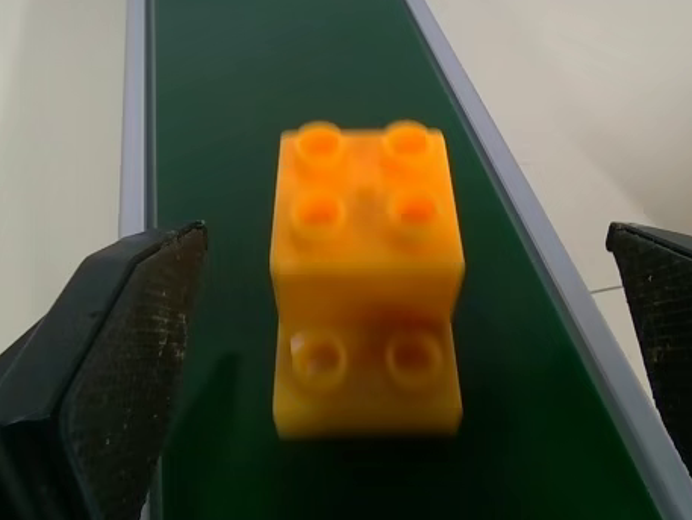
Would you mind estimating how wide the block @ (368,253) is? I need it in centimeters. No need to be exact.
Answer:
Around 3 centimeters, I'd say.
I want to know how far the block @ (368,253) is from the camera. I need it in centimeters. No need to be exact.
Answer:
About 9 centimeters.
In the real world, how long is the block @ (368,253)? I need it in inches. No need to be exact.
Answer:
around 2 inches
